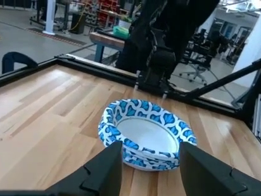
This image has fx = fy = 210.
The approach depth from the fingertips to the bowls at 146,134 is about 0.301 m.
